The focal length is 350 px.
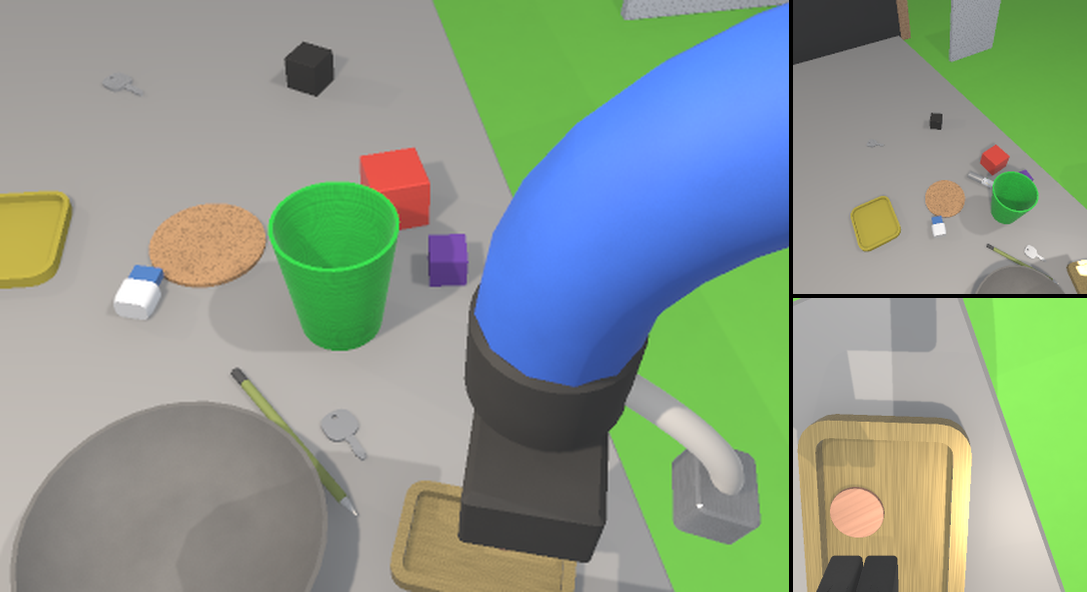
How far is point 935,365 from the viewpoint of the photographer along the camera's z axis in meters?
0.140

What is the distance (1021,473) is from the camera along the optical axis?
0.155m

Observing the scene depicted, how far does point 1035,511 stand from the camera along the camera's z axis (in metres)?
0.161

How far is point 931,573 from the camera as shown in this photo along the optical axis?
0.167 metres

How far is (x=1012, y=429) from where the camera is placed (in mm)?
1031

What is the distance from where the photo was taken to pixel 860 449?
0.149 meters

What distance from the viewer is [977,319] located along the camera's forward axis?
36.82 inches

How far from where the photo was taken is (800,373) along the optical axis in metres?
0.142
